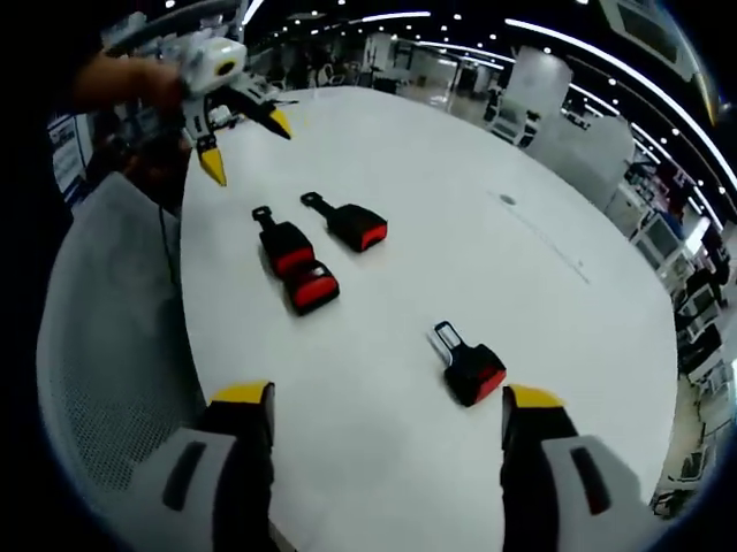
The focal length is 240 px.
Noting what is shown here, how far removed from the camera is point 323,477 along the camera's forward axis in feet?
0.48

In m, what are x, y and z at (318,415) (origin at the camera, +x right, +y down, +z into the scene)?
(-0.049, 0.114, 0.181)

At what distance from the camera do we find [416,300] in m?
0.27

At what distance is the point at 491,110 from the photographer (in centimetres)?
252.4

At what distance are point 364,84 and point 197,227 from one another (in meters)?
4.88

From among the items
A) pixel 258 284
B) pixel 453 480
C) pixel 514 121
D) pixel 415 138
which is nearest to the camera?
pixel 453 480

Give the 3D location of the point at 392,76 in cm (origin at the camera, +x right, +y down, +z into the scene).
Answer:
(31.8, -397.8, 346.6)

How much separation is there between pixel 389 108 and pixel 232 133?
0.70m

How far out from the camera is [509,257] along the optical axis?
13.47 inches

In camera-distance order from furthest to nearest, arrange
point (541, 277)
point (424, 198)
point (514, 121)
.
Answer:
point (514, 121) → point (424, 198) → point (541, 277)

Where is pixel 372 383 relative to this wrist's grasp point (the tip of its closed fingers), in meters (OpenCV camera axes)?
(-0.007, 0.030, 0.081)

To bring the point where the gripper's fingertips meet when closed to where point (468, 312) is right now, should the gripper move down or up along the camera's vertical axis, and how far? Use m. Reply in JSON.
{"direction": "up", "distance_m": 0.026}

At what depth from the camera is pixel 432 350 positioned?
0.23 meters

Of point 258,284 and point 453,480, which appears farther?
point 258,284

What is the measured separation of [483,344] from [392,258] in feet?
0.50

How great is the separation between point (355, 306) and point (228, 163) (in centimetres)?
48.0

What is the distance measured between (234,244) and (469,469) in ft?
1.24

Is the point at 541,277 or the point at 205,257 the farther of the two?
the point at 541,277

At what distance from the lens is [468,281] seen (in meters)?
0.30

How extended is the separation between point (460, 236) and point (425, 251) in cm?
7.6

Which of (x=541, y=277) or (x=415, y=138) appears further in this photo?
(x=415, y=138)

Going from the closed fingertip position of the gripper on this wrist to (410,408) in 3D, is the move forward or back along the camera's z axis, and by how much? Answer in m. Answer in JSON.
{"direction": "forward", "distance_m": 0.069}

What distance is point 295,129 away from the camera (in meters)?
0.61

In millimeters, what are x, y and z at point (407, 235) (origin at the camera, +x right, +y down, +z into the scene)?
(44, -66, 337)

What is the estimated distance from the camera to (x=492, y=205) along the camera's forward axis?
0.44 meters

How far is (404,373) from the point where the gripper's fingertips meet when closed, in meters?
0.10

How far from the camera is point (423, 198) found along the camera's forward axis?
40.7 centimetres
